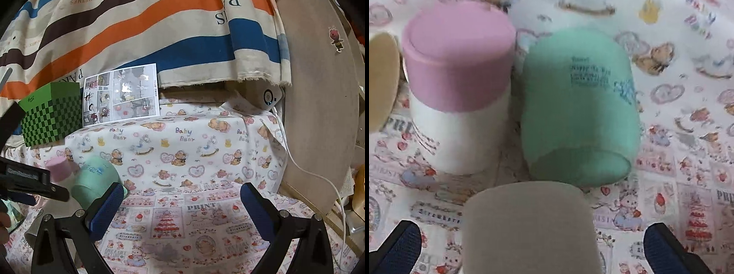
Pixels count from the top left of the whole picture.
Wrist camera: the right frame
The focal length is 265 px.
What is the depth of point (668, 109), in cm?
24.1
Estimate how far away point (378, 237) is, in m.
0.163
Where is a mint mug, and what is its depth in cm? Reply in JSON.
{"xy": [574, 118], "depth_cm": 15.0}
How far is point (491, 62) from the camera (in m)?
0.124
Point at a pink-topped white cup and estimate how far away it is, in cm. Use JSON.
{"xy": [459, 87], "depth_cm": 12.9}
